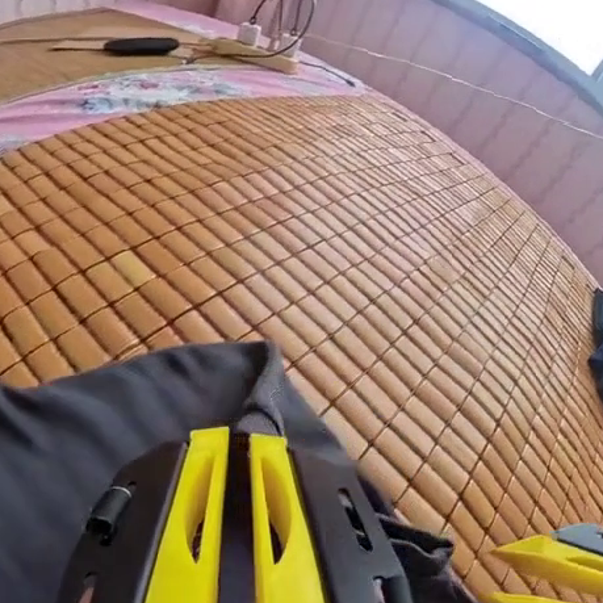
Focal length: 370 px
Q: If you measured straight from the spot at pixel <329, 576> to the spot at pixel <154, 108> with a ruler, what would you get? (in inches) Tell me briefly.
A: Roughly 24.1 in in a straight line.
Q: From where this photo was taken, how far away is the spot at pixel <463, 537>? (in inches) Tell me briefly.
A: Around 9.1 in.
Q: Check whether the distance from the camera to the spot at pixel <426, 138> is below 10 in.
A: No.
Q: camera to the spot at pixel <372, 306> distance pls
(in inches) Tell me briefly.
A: Around 14.2 in.
